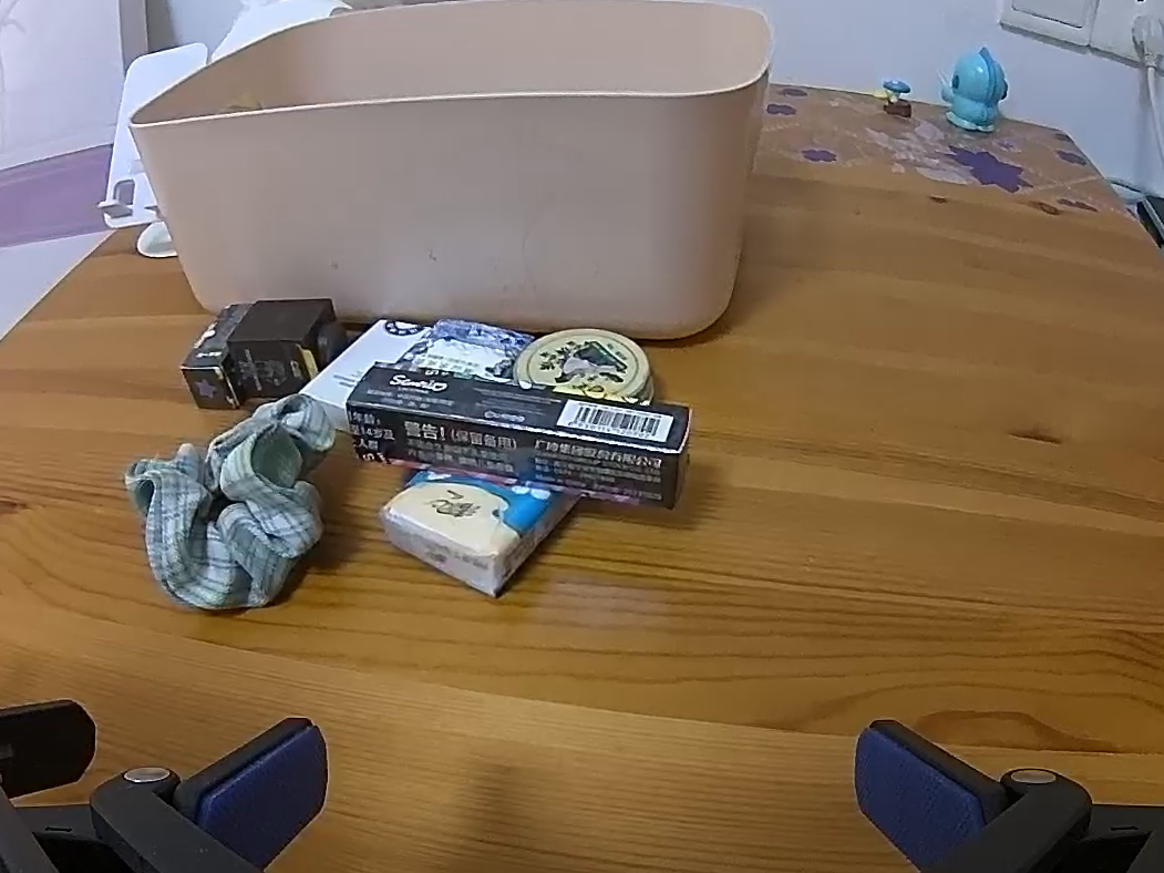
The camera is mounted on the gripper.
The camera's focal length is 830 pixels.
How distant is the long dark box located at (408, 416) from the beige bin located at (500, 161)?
107 mm or so.
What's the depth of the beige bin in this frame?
Approximately 286 mm.
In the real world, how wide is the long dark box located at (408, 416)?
It's about 29 mm across.
